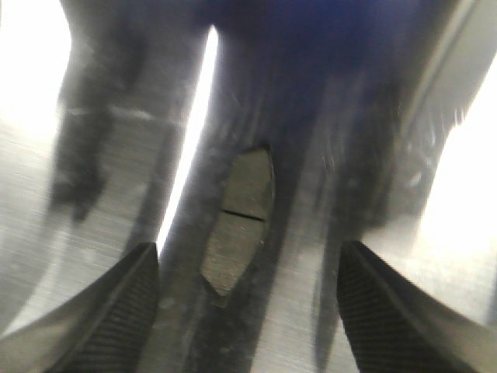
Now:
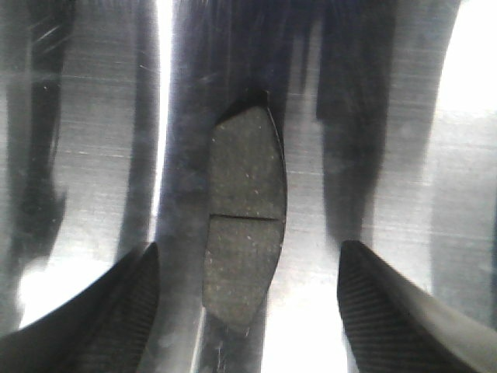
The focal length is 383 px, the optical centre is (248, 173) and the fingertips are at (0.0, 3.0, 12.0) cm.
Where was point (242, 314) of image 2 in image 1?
[227, 282]
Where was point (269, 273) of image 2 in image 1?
[250, 255]
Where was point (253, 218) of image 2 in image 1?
[247, 215]
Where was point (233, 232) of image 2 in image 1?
[232, 222]
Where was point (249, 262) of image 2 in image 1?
[238, 244]
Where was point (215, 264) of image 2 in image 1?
[216, 242]
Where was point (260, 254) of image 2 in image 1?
[247, 240]
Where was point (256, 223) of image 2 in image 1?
[249, 219]
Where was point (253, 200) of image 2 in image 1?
[250, 203]
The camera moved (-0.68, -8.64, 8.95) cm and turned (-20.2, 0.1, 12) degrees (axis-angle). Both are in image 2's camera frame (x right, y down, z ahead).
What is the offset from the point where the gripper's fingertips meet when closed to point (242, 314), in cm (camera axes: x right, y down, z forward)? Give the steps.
In image 1: (227, 282)
Lens distortion: small
With the camera's turn undone = (227, 282) rotated by (20.2, -0.1, -12) degrees = (236, 147)
Shift in y = 147 - 314 = -167 px
Pixels from centre = 147 - 173 = -26 px
Depth = (focal length * move down - pixels from centre * move ahead) / shift = (383 * (-8.64) - (-26) * 8.95) / (-167) = (-3309.12 - (-232.7)) / (-167) = -3076.42 / (-167) = 18.4 cm
Right of the camera = (x - centre x) * depth / focal length = (242 - 248) * 18.4 / 383 = -0.3 cm
Down from the camera = (y - centre y) * depth / focal length = (314 - 173) * 18.4 / 383 = 6.8 cm
Offset = (right, down, depth) - fingertips = (-0.3, 6.8, 18.4) - (0.0, 3.0, 12.0) = (-0.3, 3.8, 6.4) cm
Is that point where the fingertips would close? no
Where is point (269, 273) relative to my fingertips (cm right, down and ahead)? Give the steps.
In image 1: (250, 255)
Lens distortion: small
With the camera's turn undone = (250, 255) rotated by (20.2, -0.1, -12) degrees = (252, 117)
Shift in y = 117 - 273 = -156 px
Pixels from centre = 117 - 173 = -56 px
Depth = (focal length * move down - pixels from centre * move ahead) / shift = (383 * (-8.64) - (-56) * 8.95) / (-156) = (-3309.12 - (-501.2)) / (-156) = -2807.92 / (-156) = 18.0 cm
Right of the camera = (x - centre x) * depth / focal length = (269 - 248) * 18.0 / 383 = 1.0 cm
Down from the camera = (y - centre y) * depth / focal length = (273 - 173) * 18.0 / 383 = 4.7 cm
Offset = (right, down, depth) - fingertips = (1.0, 4.7, 18.0) - (0.0, 3.0, 12.0) = (1.0, 1.7, 6.0) cm
Is that point where the fingertips would close? no
